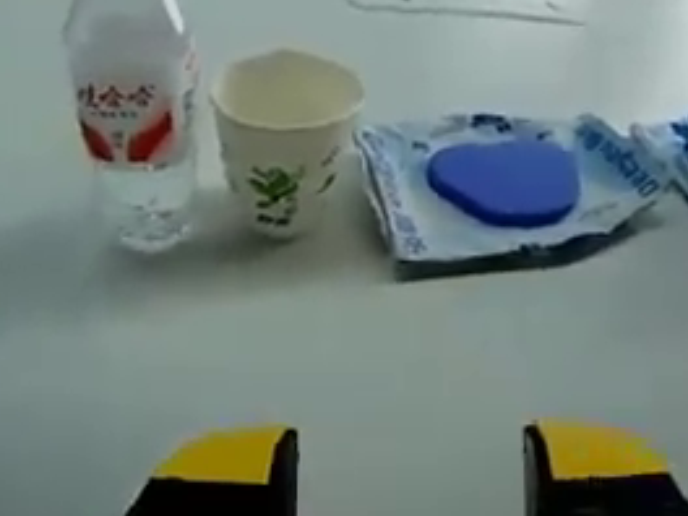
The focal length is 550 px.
Q: Two claims: the paper cup @ x=282, y=102 is to the left of the blue lid @ x=509, y=181, or the paper cup @ x=282, y=102 is to the right of the blue lid @ x=509, y=181, from the camera's view. Which direction appears in the false claim: left or right?
A: right
Q: Scanning this photo from top to bottom, which do you reach first, the paper cup @ x=282, y=102 or the blue lid @ x=509, y=181?
A: the paper cup
Q: If the blue lid @ x=509, y=181 is towed to the right on screen, is it being pulled toward the paper cup @ x=282, y=102?
A: no
